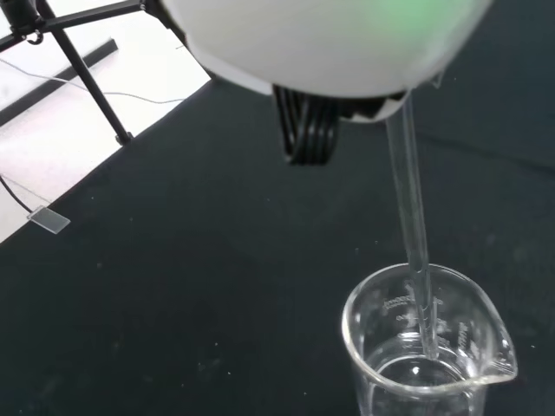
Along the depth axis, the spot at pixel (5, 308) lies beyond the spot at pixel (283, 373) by 8.4 centimetres.
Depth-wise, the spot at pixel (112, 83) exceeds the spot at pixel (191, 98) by 154.1 centimetres.
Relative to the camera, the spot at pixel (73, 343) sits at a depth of 38.7 centimetres.
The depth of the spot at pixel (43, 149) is 192.0 centimetres.
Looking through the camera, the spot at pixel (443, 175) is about 43.6 centimetres away.
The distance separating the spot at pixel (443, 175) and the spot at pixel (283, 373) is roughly 21.1 centimetres.
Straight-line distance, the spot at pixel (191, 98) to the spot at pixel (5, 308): 28.9 centimetres.
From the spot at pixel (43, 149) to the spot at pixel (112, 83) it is 40.1 centimetres.
